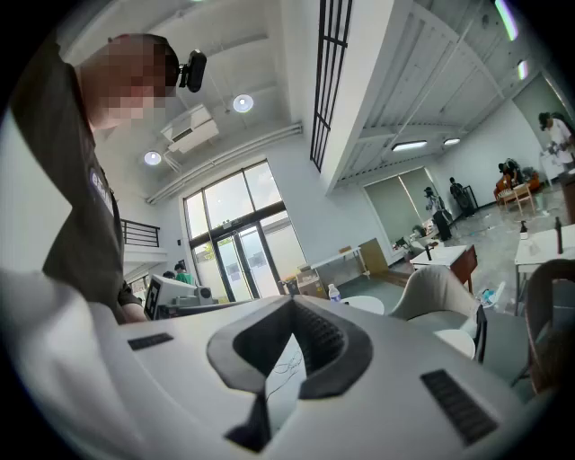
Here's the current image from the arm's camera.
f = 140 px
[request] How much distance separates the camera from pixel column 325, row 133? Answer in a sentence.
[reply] The distance between the lens and pixel column 325, row 133 is 246.5 centimetres.
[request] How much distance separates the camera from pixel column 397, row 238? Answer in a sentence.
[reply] The distance between the lens and pixel column 397, row 238 is 353.4 centimetres.
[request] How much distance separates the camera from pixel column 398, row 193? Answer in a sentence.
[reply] The distance between the lens and pixel column 398, row 193 is 380.9 centimetres.
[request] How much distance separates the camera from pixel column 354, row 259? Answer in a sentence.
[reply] The distance between the lens and pixel column 354, row 259 is 326.6 centimetres.
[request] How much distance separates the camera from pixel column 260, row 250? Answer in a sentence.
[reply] The distance between the lens and pixel column 260, row 250 is 377.9 centimetres.
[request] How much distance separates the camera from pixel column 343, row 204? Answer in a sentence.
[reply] The distance between the lens and pixel column 343, row 204 is 362.2 centimetres.
